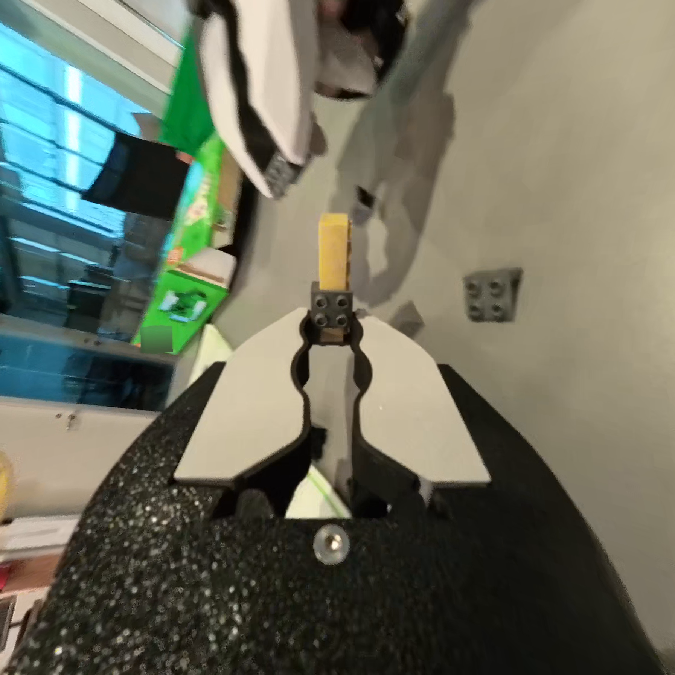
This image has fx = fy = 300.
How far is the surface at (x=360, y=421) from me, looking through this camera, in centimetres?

Approximately 7.6 cm.

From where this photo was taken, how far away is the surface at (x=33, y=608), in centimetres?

Approximately 134.4 cm.

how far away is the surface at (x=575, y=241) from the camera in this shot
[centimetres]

Approximately 9.6 cm.

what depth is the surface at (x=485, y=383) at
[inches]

Approximately 4.2 in.

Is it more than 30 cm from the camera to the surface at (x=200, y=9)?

Nope.

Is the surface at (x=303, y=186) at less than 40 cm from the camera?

Yep.

